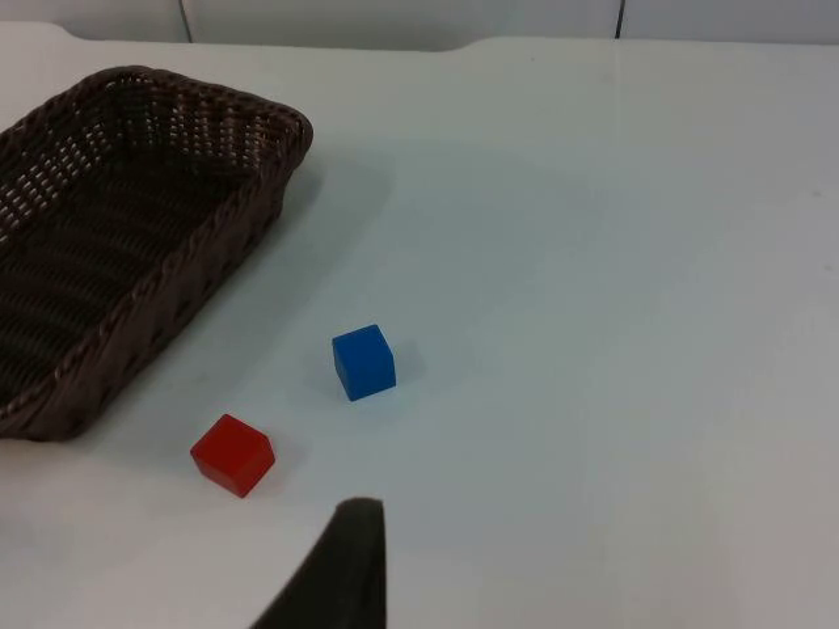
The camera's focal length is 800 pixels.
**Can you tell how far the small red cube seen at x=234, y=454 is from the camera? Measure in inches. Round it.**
roughly 17 in

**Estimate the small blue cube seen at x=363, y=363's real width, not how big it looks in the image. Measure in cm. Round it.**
roughly 3 cm

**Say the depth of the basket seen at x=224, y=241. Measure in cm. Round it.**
roughly 48 cm

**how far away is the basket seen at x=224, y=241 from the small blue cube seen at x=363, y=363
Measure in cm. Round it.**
roughly 12 cm

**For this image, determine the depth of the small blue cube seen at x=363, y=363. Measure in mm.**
roughly 455 mm

